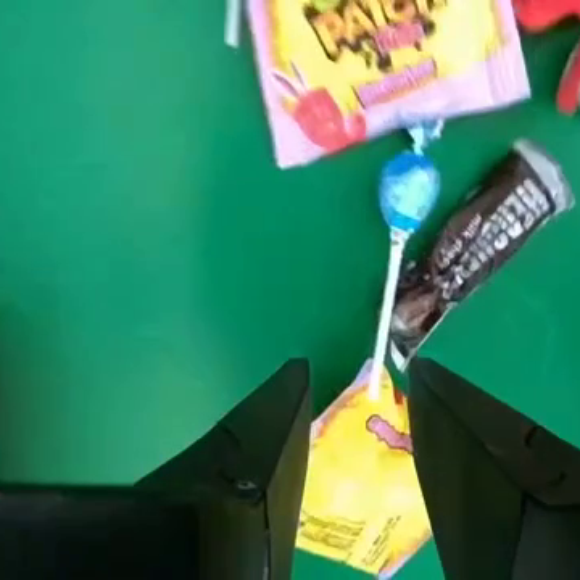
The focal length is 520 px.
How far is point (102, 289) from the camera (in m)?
0.18
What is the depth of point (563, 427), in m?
0.20
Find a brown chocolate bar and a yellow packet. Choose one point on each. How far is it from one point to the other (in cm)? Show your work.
Brown chocolate bar: at (522, 194), depth ≈ 17.6 cm
Yellow packet: at (364, 529), depth ≈ 17.7 cm
Difference in the image plane ≈ 12.6 cm
Depth difference = 17.7 - 17.6 = 0.1 cm
Straight-line distance = √(difference in the image plane² + depth difference²) = √(12.6² + 0.1²) = 12.6 cm
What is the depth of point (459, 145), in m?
0.18
